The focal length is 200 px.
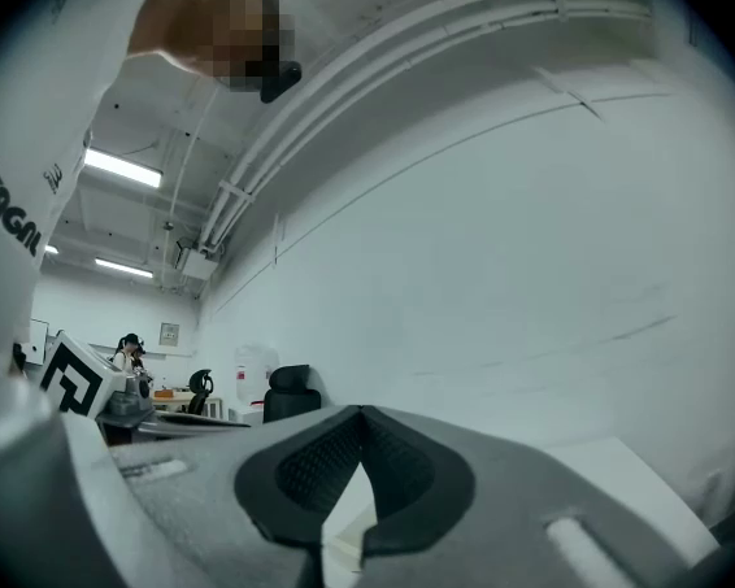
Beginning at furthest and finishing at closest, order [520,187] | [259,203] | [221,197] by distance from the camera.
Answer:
[259,203] > [221,197] > [520,187]

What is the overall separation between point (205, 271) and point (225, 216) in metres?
1.605

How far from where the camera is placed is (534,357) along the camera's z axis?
0.508 metres

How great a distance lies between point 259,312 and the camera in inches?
67.60

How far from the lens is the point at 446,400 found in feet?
2.106

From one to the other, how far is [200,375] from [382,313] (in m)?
1.315

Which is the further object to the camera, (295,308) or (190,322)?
(190,322)

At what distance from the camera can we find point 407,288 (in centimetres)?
86.3

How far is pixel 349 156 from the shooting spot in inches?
56.83

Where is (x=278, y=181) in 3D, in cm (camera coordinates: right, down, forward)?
(-119.4, -155.1, 234.2)

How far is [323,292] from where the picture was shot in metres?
1.197

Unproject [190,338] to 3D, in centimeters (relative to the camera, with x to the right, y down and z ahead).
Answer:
(-440.8, 104.2, 378.4)

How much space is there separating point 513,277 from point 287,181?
2.523 metres

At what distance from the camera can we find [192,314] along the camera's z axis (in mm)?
3960

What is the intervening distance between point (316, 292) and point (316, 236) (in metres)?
0.449

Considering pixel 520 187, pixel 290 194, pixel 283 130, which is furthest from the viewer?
pixel 290 194

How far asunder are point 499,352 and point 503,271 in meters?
0.289

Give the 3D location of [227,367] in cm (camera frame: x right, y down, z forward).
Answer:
(-174.2, 90.6, 202.8)

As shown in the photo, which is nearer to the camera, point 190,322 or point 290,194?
point 290,194

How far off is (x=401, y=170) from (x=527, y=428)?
135.4 cm

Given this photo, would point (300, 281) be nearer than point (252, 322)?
Yes

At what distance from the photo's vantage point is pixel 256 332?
5.466 feet

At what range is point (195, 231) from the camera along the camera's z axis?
2.424 metres
